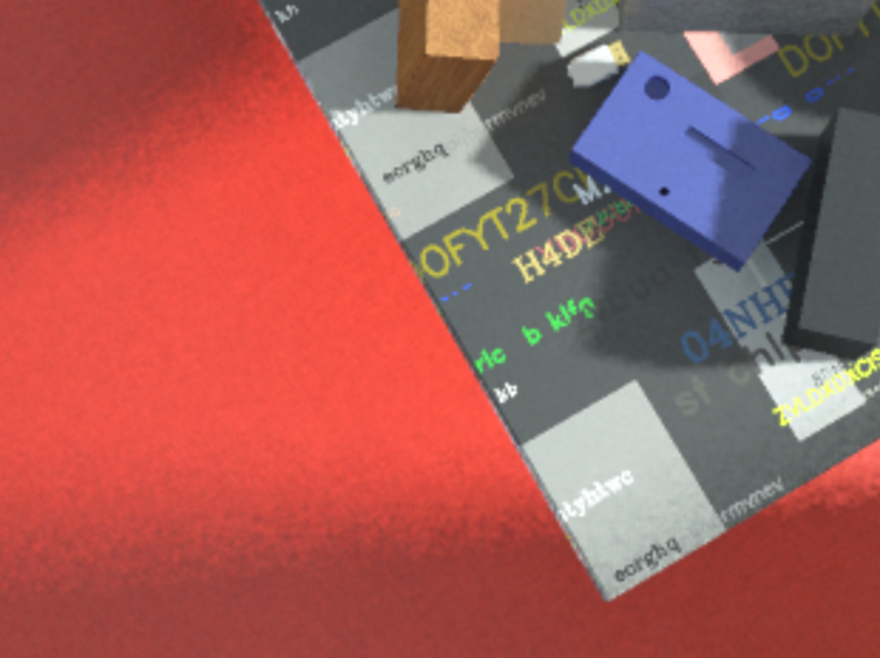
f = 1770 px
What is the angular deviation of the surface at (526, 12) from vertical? 0°
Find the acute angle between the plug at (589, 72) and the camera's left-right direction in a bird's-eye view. 27°
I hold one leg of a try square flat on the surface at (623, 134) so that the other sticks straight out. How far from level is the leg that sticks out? 90°
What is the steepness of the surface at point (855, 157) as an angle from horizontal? 0°
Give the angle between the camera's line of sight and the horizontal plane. 81°
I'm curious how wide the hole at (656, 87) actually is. 1.6 cm
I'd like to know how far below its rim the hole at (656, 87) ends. 0.8 cm
